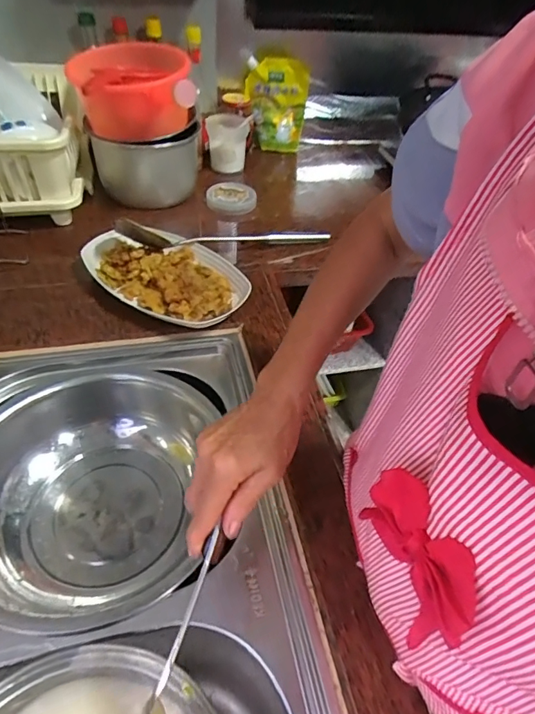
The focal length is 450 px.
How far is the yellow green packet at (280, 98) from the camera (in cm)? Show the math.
Endpoints: (276, 54), (276, 152)
Actual size ≈ 24.3 cm
Size in the image = 152 − 54 = 98 px
Distance = focal length × actual size ÷ size in the image = 450 × 24.3 ÷ 98 = 111.6 cm
